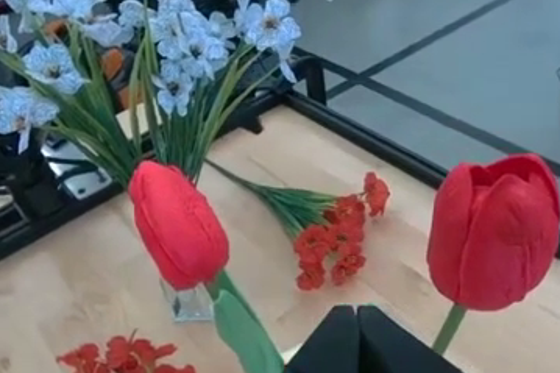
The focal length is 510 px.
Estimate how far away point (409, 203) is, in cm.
60.0
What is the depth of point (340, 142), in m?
0.70
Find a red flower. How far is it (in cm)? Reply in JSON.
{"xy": [498, 203], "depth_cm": 12.4}
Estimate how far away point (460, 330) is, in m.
0.47
